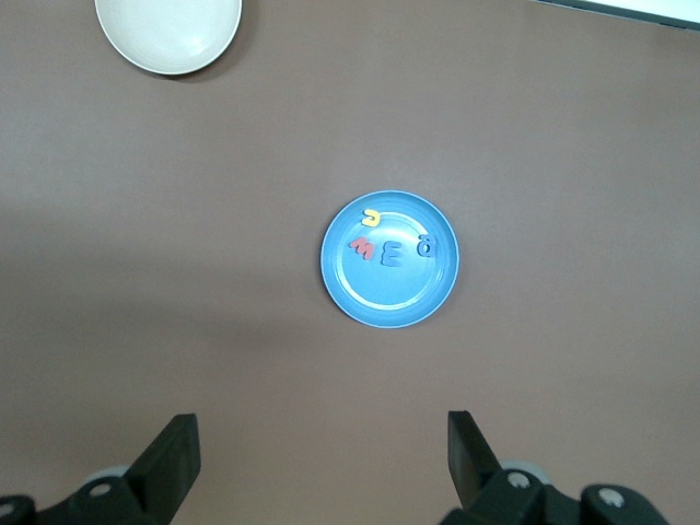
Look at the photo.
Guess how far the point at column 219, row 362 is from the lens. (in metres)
0.634 m, roughly.
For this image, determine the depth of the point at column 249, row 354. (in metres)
It's about 0.634 m away.
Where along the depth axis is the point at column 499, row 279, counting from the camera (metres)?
Estimated at 0.632 m.
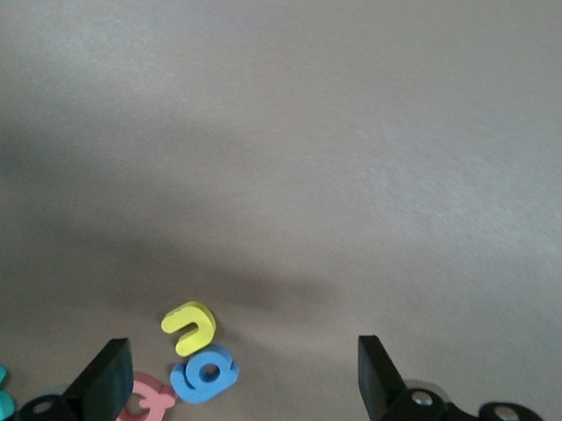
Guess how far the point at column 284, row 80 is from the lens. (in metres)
0.194 m, roughly.
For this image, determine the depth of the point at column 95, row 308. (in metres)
It's about 0.206 m away.
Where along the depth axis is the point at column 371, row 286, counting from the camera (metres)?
Estimated at 0.206 m.
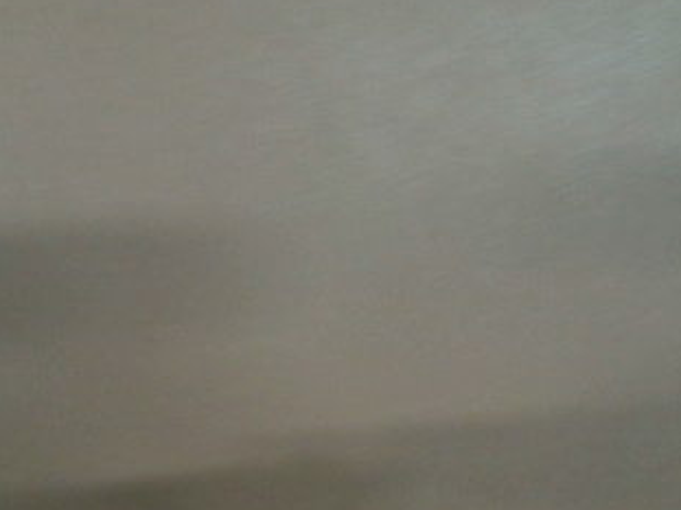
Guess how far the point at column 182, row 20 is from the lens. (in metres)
0.231 m, roughly.
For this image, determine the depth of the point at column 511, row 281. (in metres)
It's about 0.249 m away.
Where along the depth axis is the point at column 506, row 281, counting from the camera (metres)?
Estimated at 0.249 m.
